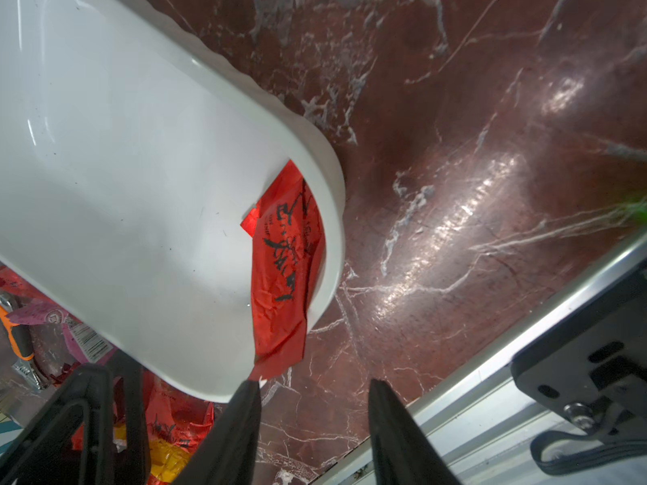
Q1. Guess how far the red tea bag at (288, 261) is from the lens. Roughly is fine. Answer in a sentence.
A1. The camera is 12 cm from the red tea bag at (288, 261).

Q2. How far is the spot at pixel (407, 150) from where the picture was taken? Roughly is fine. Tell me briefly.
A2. 14 cm.

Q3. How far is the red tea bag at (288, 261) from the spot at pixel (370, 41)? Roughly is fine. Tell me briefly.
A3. Somewhere around 10 cm.

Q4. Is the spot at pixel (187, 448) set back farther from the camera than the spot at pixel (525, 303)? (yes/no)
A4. Yes

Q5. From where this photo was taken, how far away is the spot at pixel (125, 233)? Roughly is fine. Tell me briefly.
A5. Depth: 20 cm.

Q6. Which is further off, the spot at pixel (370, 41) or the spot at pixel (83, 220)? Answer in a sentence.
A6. The more distant is the spot at pixel (83, 220).

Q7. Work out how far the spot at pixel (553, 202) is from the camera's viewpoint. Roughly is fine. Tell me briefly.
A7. Somewhere near 13 cm.

